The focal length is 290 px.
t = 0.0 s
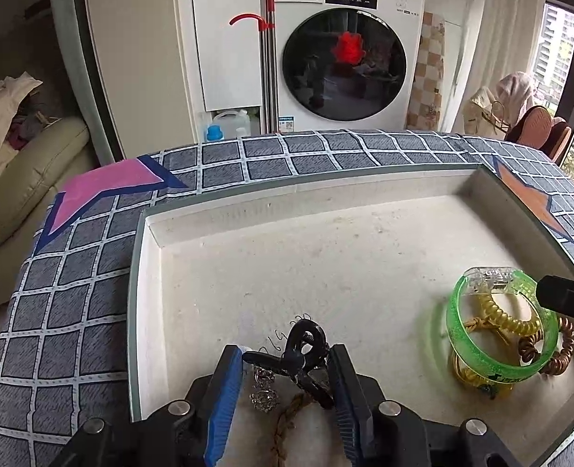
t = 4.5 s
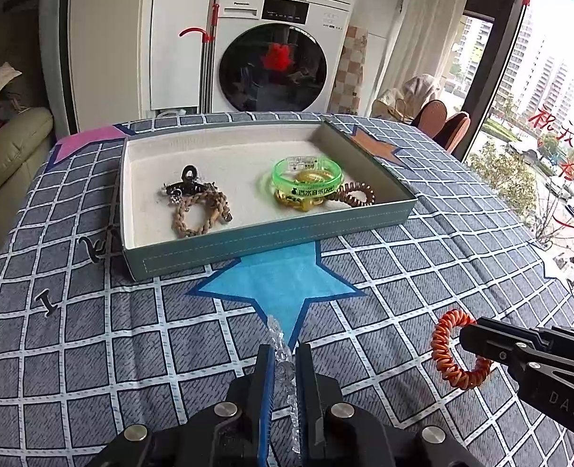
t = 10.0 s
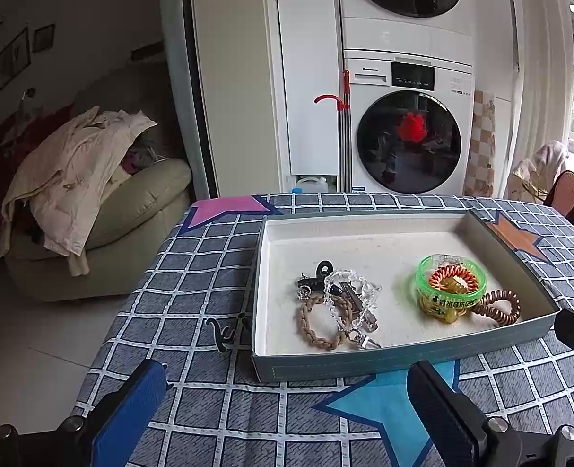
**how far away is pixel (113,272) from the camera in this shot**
92.3 cm.

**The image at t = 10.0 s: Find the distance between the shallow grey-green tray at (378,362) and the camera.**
18.8 cm.

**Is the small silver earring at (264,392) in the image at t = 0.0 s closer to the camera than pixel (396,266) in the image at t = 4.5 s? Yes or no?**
Yes.

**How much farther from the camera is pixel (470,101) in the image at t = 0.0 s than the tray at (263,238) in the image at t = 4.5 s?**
55.4 cm.

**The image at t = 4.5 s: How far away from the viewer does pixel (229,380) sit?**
16.5 cm.

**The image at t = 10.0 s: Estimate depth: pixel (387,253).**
33.3 cm.

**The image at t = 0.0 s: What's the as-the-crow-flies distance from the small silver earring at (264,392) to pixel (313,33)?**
113.0 cm.

